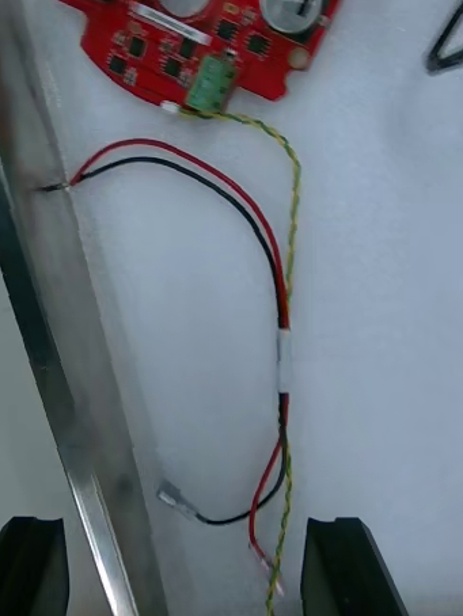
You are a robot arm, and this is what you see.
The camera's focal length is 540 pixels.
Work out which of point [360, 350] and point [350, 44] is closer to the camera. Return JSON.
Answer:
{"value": "point [350, 44]"}
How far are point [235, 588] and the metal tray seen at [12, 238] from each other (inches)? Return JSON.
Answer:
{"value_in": 6.4}
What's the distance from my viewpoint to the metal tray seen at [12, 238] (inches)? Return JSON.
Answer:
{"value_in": 6.4}
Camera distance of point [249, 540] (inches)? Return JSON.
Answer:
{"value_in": 8.5}
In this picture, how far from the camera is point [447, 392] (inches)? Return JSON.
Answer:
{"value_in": 7.5}
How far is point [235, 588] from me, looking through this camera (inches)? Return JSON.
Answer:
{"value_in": 8.8}
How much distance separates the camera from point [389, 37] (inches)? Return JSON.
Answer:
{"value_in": 6.4}
